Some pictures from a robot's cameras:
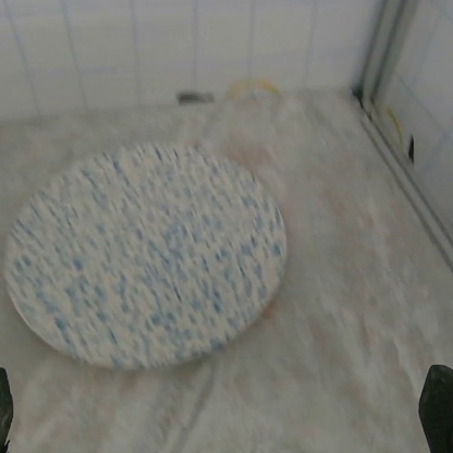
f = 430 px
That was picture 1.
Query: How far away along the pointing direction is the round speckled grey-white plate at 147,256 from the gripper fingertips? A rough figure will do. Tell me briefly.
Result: About 10 in.
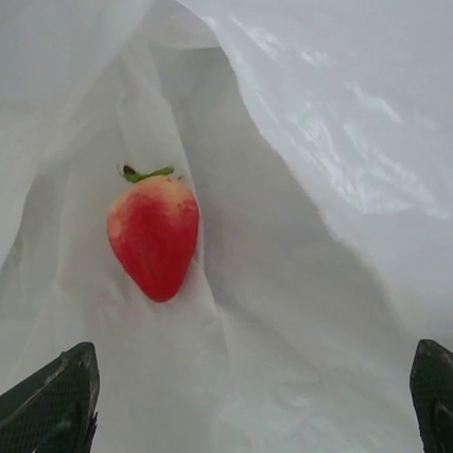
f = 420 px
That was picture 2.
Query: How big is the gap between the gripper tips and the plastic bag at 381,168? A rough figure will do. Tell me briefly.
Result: Approximately 8 in.
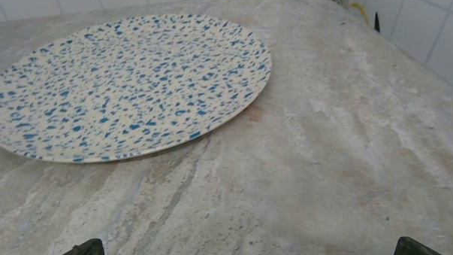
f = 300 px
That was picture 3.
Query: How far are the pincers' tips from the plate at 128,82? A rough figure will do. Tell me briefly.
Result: 9 in, roughly.
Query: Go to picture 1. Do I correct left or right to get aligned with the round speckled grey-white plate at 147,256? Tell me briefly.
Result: Hmm, left.
